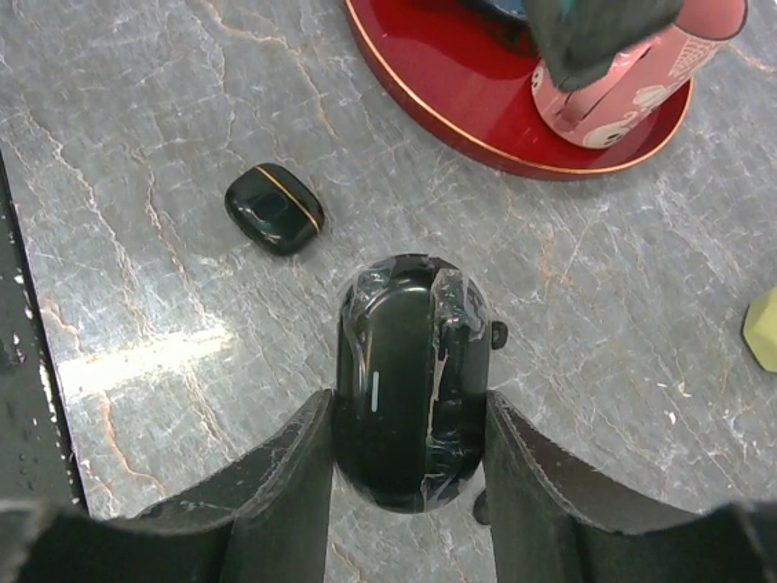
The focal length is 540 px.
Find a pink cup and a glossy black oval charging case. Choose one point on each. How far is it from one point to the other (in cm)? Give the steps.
Pink cup: at (626, 82), depth ≈ 33.6 cm
Glossy black oval charging case: at (405, 401), depth ≈ 12.9 cm
Gap in the image plane ≈ 21.9 cm
Depth gap = 33.6 − 12.9 = 20.7 cm
Total distance = √(gap in the image plane² + depth gap²) = √(21.9² + 20.7²) = 30.1 cm
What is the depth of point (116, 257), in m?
0.288
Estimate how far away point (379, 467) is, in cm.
13.2
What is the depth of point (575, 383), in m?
0.357
